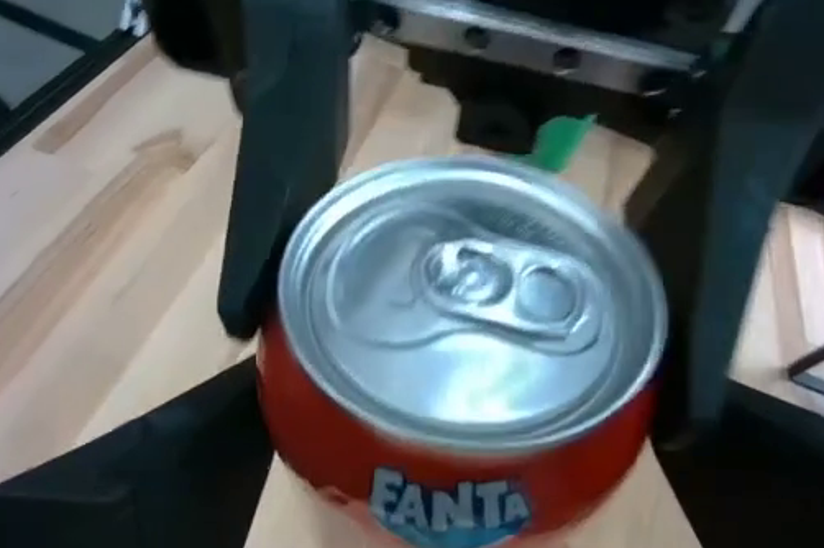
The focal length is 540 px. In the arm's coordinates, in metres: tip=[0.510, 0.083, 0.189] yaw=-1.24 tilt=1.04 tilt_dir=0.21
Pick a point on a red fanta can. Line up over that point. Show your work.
Red fanta can: pixel (465, 332)
Going straight down, the gripper lands at: (474, 379)
Gap right in the picture ~ -0.011 m
Gap up in the picture ~ -0.012 m, ignoring height (the point only appears above the landing spot because of the viewpoint)
Picture right, in the arm's axes = (cos(yaw), sin(yaw)) = (cos(-1.24), sin(-1.24)) = (0.325, -0.946)
Picture up, in the arm's axes = (-sin(yaw), cos(yaw)) = (0.946, 0.325)
Move = gap right * picture right + gap up * picture up = -0.011 * (0.325, -0.946) + (-0.012) * (0.946, 0.325) = (-0.015, 0.007) m
Target = tip + move = (0.510, 0.083) + (-0.015, 0.007) = (0.495, 0.090) m
Distance to move = sqrt((-0.015)**2 + 0.007**2) = 0.017 m
Lined up before the move (within 0.02 m)? 0.017 < 0.02, so yes
